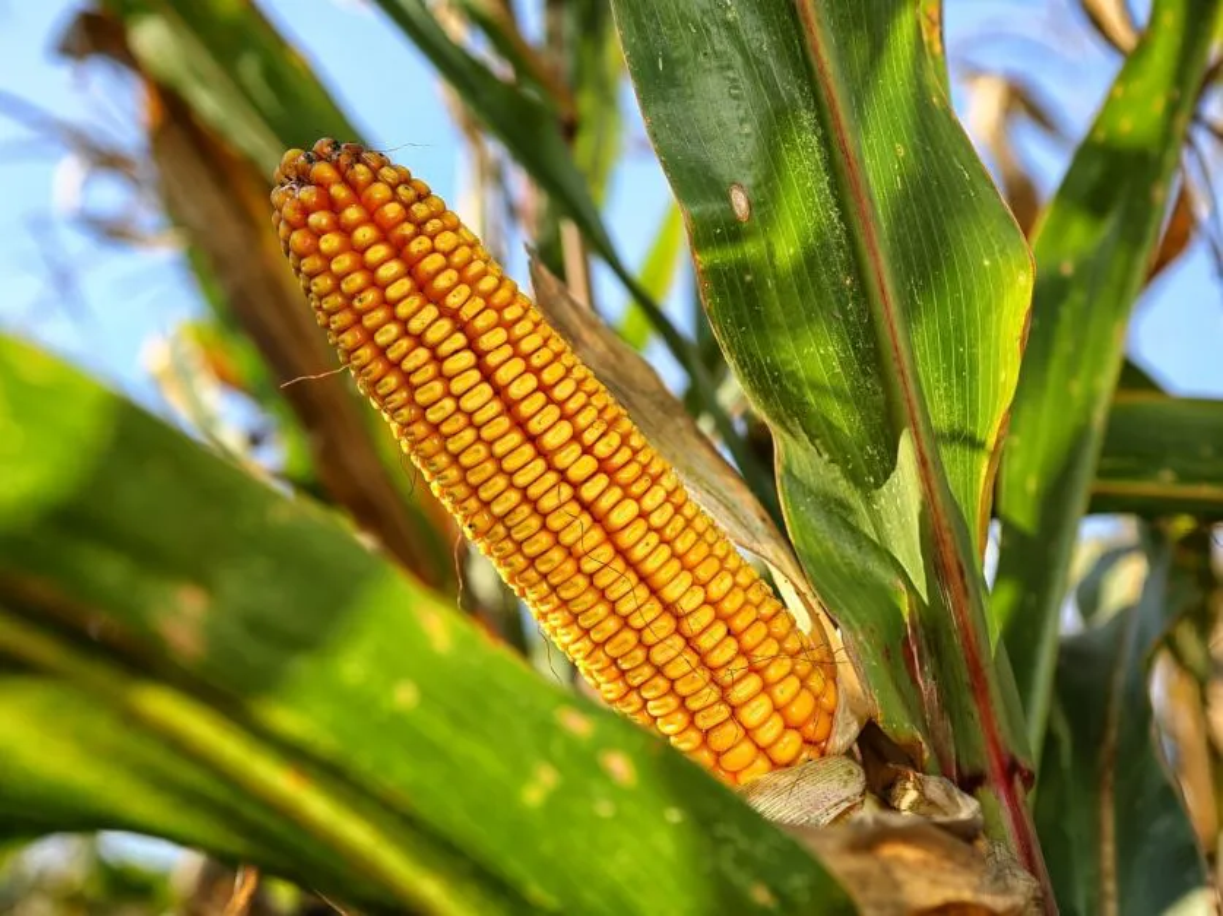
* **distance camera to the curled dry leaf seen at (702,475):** 41.2 centimeters
